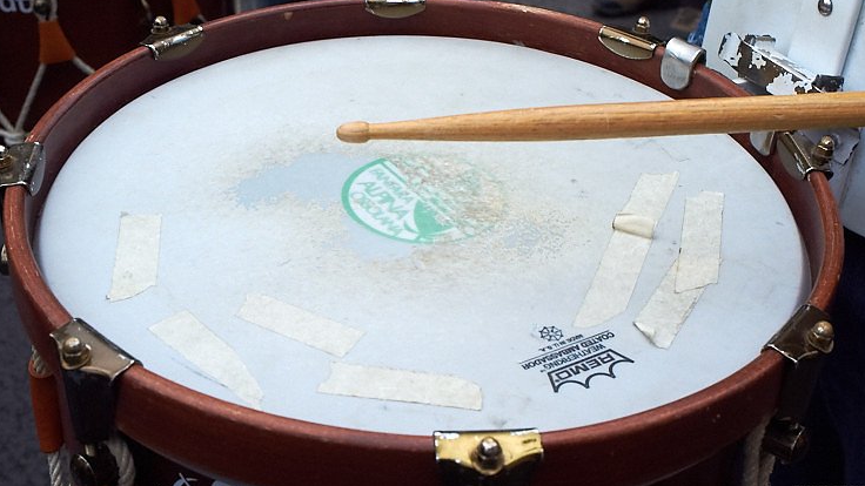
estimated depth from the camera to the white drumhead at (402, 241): 725 millimetres
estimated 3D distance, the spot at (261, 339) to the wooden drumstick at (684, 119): 209 millimetres
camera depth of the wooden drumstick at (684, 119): 665 millimetres
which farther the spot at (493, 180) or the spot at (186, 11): the spot at (186, 11)
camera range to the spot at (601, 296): 698 millimetres
